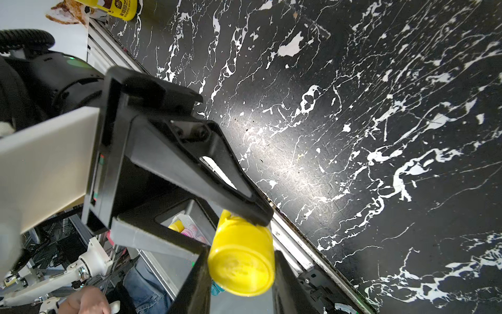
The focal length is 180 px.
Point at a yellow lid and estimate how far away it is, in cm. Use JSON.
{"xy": [241, 261], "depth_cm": 7.7}
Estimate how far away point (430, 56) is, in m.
0.21
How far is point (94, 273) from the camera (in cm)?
75.1
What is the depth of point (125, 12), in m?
0.39
